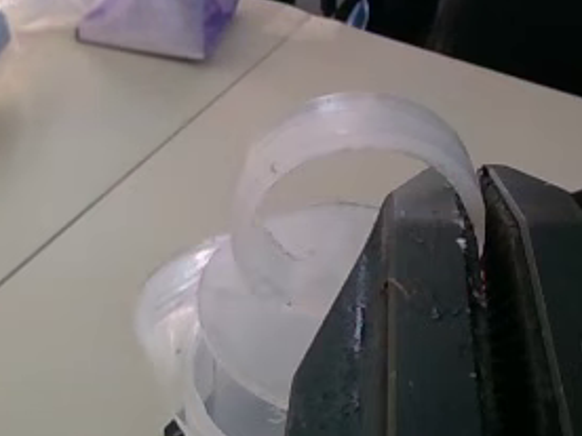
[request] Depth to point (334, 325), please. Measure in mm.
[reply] Around 73mm.
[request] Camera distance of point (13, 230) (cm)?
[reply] Maybe 43.3cm.
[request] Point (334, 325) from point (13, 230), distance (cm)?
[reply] approx 38.7cm
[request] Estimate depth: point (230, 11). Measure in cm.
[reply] That's 66.6cm.
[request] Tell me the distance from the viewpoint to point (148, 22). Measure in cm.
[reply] 59.1cm, roughly.
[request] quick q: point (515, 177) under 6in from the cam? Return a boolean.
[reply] True
